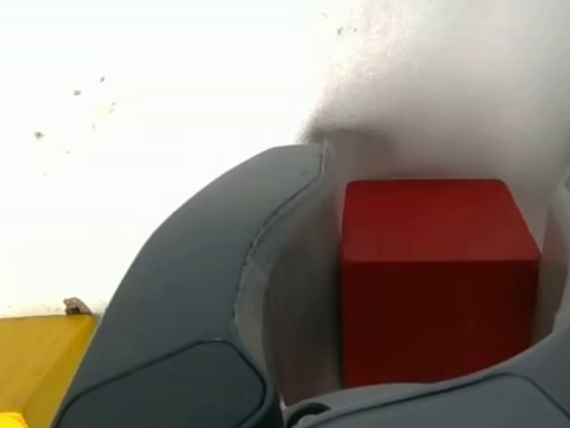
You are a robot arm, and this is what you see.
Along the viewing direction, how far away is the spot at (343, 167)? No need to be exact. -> 6 in
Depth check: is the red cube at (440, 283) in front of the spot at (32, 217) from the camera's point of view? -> yes
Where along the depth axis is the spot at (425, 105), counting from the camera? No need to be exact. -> 6 in
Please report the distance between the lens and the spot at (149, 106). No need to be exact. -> 6 in
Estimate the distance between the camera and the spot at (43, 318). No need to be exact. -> 7 in
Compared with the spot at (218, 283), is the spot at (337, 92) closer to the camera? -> no
